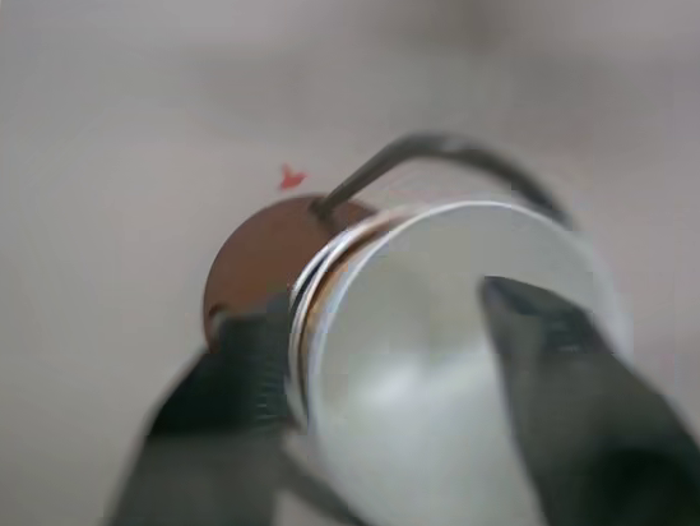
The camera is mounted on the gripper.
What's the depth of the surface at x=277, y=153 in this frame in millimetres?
about 238mm

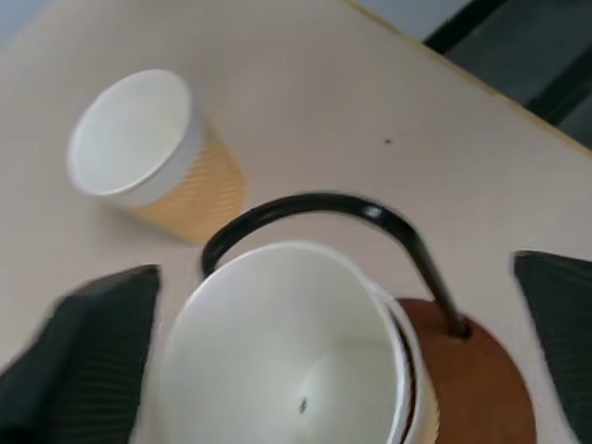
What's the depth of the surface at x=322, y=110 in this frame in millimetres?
about 318mm

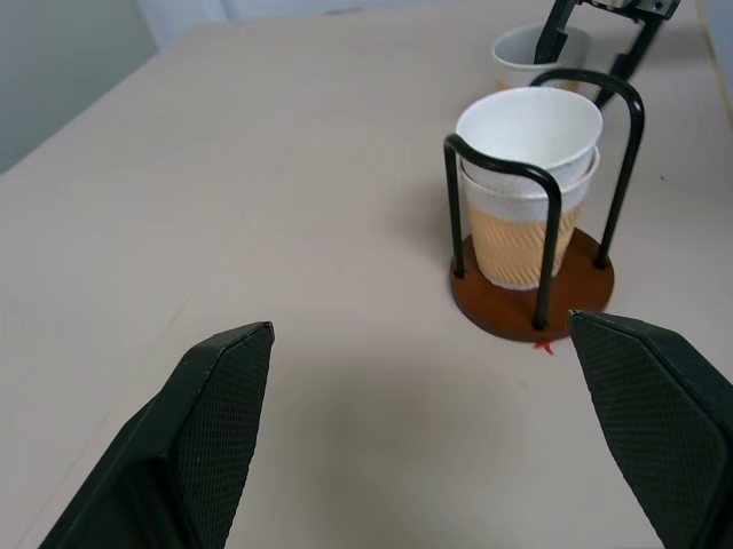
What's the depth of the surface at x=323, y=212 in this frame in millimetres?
about 383mm

